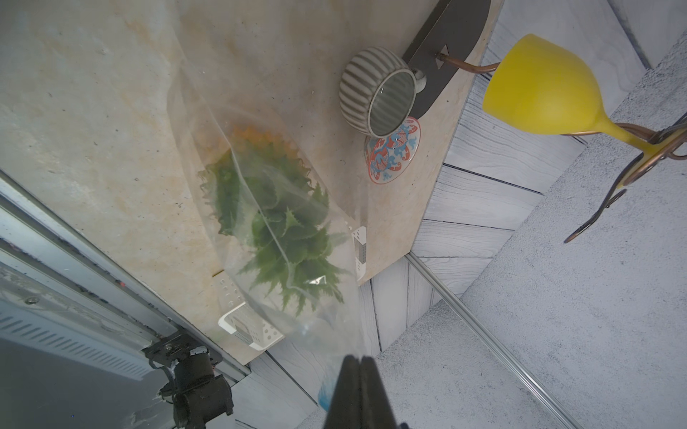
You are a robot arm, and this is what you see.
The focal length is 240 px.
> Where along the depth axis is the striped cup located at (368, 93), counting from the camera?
29.7 centimetres
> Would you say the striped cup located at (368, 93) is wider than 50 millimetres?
Yes
